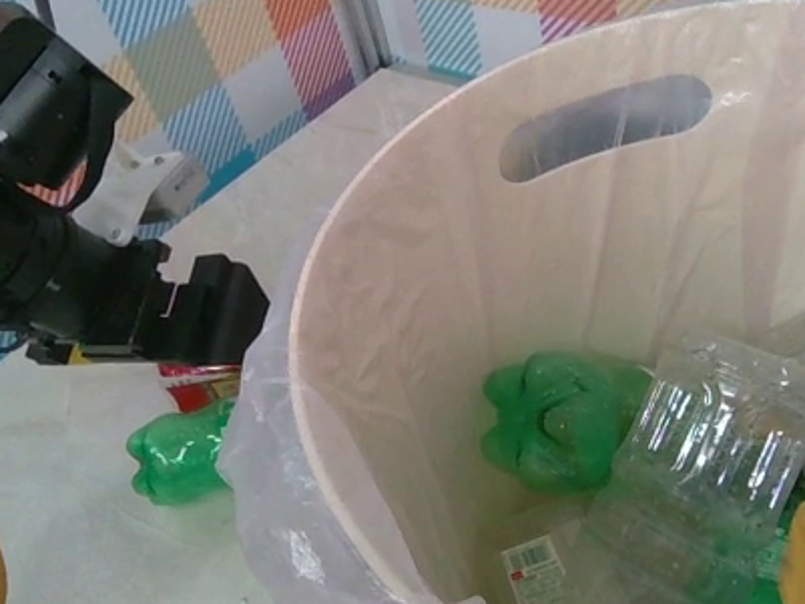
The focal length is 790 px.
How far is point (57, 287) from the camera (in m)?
0.375
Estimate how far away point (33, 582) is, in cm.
53.8
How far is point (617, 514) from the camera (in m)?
0.308
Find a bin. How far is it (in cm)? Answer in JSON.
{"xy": [733, 165], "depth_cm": 32.8}
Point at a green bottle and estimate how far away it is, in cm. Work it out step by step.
Pixel: (175, 450)
Endpoints: (175, 414), (197, 497)
Apparent size = √((197 − 175)² + (497 − 414)²) = 86 px
Real size ≈ 5.8 cm
Distance = focal length × real size / apparent size = 790 × 5.8 / 86 = 53.3 cm
